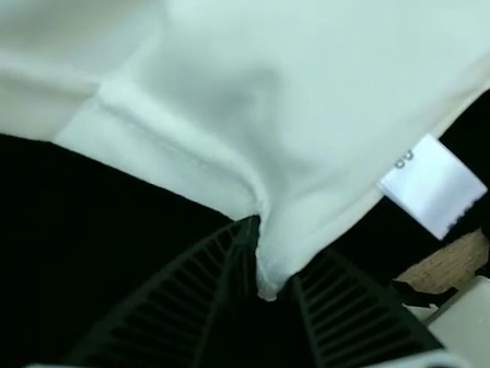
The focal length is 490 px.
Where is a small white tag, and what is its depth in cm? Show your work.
Pixel: (440, 186)
Opposite edges: (408, 213), (457, 159)
Size in pixels = sqrt((457 - 408)^2 + (213 - 159)^2) = 73 px
Actual size: about 2.3 cm
Depth = focal length * actual size / size in pixels = 490 * 2.3 / 73 = 15.4 cm
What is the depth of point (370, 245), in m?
0.170
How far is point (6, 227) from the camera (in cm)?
14.8
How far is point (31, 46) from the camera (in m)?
0.138
